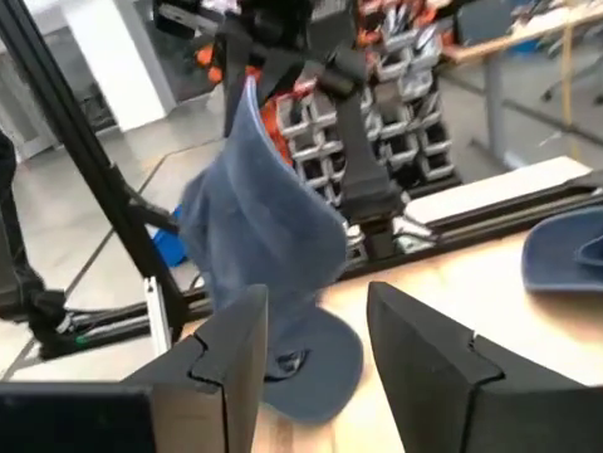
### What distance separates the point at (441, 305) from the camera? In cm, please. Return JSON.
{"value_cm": 56.5}

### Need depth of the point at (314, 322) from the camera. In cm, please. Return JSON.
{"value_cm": 55.5}

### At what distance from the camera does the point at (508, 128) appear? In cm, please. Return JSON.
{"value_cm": 292.9}

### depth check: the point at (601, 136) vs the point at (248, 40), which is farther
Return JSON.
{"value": "point at (601, 136)"}

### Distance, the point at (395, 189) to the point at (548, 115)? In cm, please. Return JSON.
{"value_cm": 287.5}

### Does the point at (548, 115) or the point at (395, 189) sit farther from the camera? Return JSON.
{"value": "point at (548, 115)"}

